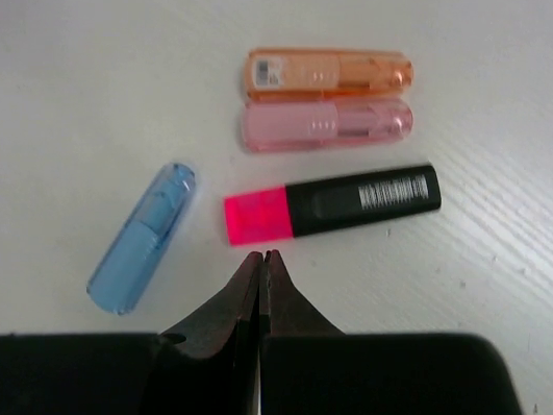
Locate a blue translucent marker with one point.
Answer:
(140, 237)

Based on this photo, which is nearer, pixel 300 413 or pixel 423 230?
pixel 300 413

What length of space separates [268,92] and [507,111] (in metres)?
0.122

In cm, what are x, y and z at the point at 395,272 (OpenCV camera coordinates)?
(6.0, 3.3, 20.7)

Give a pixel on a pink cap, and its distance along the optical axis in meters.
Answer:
[258, 216], 0.204 meters

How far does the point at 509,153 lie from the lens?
8.02 inches

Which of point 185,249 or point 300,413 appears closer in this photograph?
point 300,413

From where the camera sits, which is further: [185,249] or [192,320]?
[185,249]

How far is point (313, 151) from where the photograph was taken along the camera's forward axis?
0.713 ft

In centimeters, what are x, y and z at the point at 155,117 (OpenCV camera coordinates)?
(-6.8, -5.1, 23.2)

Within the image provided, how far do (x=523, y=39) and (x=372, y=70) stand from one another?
0.264 ft

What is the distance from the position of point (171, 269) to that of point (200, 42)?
12.8 cm

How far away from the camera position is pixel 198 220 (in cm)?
22.3

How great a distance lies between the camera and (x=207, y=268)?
0.723 feet

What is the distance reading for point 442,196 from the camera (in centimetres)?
20.7

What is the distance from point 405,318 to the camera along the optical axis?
0.670 ft

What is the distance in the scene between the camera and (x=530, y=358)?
0.639 ft

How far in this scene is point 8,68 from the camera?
0.814 feet

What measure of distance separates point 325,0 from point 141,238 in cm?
16.2
